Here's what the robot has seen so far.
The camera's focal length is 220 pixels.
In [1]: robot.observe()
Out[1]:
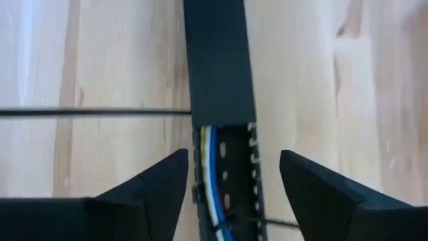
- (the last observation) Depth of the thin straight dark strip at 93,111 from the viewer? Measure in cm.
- around 21.1 cm
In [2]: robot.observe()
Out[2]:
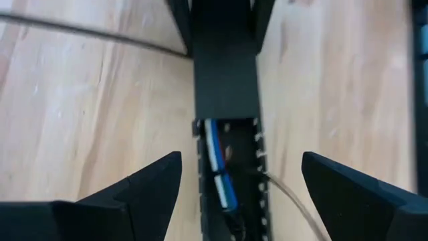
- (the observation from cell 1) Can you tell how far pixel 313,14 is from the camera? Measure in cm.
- around 23.5 cm
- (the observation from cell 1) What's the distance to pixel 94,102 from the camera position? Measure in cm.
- around 21.3 cm
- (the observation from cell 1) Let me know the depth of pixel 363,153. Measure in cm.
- around 22.1 cm
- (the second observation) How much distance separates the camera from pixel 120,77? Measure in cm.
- around 21.3 cm
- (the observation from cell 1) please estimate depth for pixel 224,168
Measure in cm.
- around 20.2 cm
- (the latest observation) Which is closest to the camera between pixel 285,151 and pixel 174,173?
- pixel 174,173
